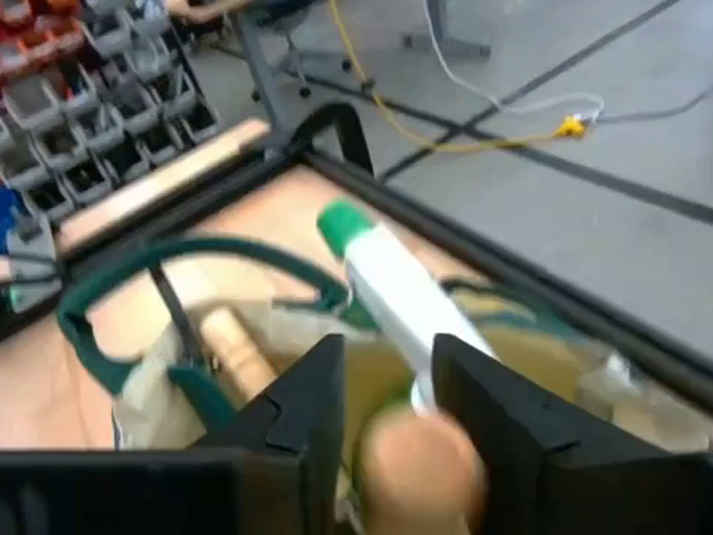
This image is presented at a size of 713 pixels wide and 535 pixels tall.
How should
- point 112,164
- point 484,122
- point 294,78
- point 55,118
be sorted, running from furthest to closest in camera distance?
point 294,78 → point 484,122 → point 112,164 → point 55,118

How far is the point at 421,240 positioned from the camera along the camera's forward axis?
41.0cm

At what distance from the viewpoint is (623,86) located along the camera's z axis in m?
2.09

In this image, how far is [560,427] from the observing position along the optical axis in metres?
0.06

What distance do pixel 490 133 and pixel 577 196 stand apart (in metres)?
0.58

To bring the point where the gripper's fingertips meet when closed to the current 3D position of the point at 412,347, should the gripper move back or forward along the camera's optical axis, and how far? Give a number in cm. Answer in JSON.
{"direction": "forward", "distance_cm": 2.2}

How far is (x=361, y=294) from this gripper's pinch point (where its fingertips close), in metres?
0.03

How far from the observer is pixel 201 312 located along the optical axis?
0.21 meters

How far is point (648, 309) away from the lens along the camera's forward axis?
128.1 centimetres

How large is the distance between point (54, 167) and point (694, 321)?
2.16 metres

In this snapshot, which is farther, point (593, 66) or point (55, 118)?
point (593, 66)

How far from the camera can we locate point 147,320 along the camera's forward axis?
42.3 cm

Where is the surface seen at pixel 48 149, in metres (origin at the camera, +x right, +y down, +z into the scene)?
(-1.194, -0.458, 1.796)

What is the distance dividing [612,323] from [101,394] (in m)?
0.37

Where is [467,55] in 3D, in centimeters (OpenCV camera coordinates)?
(62.8, -120.7, 274.2)

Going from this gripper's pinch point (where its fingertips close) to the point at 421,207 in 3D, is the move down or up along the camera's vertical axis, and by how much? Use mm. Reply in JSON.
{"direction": "up", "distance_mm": 71}

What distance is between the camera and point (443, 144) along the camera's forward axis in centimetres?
213.2

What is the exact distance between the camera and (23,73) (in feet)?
5.46

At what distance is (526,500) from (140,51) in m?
2.13

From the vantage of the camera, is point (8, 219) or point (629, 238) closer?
point (629, 238)

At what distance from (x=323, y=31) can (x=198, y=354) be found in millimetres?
3791

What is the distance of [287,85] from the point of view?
3134 mm

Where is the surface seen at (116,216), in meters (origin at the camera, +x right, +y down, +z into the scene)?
(-0.282, -0.060, 0.551)

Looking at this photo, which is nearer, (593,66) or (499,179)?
(499,179)

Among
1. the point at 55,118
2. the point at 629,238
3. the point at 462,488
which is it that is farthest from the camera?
the point at 55,118

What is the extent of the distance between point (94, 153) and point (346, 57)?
187.4cm

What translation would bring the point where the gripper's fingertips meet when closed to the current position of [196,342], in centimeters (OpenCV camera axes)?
(-7.4, 1.3, 9.0)
